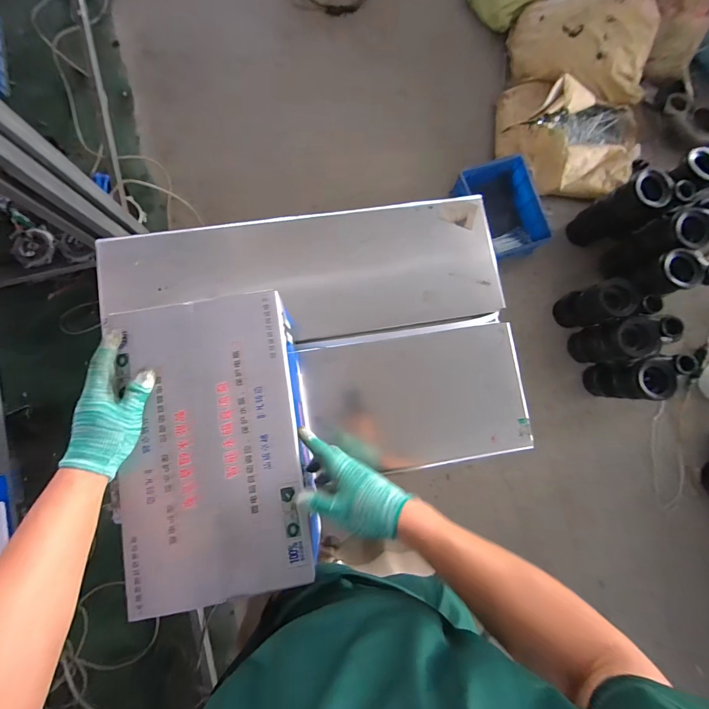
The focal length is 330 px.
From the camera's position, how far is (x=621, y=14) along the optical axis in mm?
1263

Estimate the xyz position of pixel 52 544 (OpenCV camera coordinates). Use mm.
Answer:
(-295, 186, 319)

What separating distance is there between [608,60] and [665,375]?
1.314 m

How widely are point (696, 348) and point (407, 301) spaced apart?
1.563m

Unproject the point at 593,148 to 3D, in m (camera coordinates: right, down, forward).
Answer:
(1.020, -0.879, 1.394)

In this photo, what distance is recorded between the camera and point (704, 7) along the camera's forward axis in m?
1.247

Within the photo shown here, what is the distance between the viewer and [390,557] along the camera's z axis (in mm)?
592

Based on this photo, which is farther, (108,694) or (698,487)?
(698,487)

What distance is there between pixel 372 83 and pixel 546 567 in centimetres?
227.8

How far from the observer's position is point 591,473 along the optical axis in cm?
139.2

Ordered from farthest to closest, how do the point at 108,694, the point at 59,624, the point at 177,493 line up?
the point at 108,694, the point at 177,493, the point at 59,624

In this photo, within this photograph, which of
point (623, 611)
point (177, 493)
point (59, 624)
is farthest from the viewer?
point (623, 611)

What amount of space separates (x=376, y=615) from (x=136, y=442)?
0.349 m

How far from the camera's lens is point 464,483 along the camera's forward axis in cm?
131.0

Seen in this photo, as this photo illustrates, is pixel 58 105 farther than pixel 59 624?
Yes

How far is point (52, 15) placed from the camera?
1.290 metres

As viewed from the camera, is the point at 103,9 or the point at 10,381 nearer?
the point at 10,381

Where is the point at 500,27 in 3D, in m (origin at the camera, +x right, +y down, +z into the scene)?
(0.653, -1.460, 1.457)

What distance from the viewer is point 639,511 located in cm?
133.4

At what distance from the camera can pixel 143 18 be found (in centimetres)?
141.8

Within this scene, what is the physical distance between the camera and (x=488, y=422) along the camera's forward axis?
0.651 meters

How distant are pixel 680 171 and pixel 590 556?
4.877ft

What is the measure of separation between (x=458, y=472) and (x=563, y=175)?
1352 millimetres
